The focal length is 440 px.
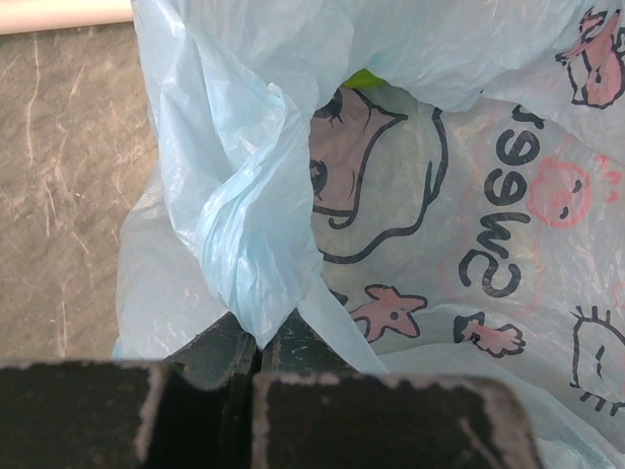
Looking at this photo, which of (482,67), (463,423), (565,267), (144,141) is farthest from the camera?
(144,141)

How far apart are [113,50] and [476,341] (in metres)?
0.32

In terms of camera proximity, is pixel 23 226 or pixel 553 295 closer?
pixel 553 295

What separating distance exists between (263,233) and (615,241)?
24.3 centimetres

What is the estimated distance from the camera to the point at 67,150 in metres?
0.31

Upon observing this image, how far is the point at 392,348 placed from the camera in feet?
0.95

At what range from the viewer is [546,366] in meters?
0.27

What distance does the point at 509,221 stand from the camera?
0.28 m

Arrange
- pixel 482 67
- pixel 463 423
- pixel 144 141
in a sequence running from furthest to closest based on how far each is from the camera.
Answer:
pixel 144 141
pixel 482 67
pixel 463 423

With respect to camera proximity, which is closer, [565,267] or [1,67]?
[565,267]

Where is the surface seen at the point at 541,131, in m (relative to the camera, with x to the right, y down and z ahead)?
(0.138, -0.062, 0.270)

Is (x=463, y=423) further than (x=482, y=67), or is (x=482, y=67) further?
(x=482, y=67)

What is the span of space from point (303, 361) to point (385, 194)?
0.23 meters

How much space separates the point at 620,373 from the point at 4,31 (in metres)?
0.45

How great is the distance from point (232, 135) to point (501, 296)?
229 mm

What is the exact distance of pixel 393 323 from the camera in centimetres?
28.9

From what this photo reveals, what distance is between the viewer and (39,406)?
31 millimetres

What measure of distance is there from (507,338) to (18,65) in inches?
15.39

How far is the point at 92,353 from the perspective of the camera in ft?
1.03

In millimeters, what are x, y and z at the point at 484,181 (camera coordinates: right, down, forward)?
(108, -34, 283)

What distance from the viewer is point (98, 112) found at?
1.010 feet

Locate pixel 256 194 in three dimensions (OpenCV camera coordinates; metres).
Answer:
(-0.013, -0.009, 0.097)

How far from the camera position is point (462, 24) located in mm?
188
